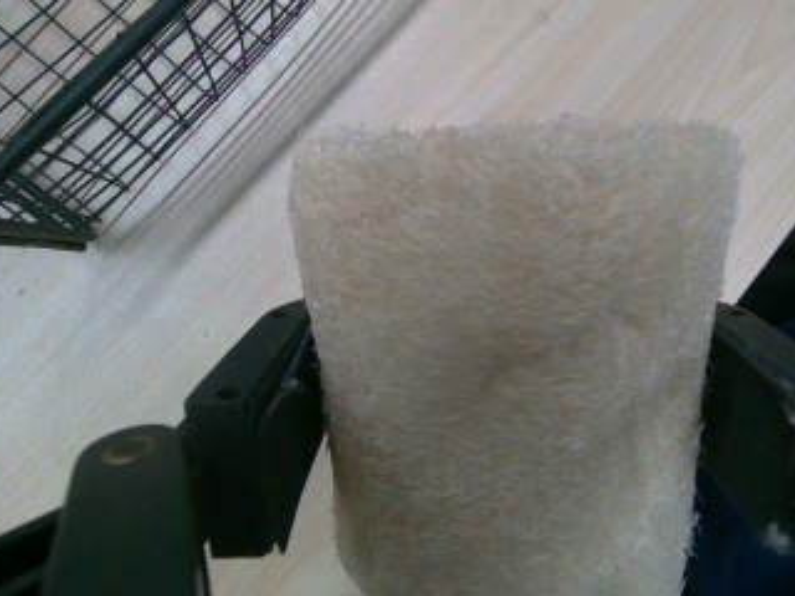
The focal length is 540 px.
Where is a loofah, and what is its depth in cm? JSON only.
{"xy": [510, 247], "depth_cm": 6.3}
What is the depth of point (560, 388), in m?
0.069
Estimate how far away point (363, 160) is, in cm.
6.4
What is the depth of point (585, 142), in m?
0.060
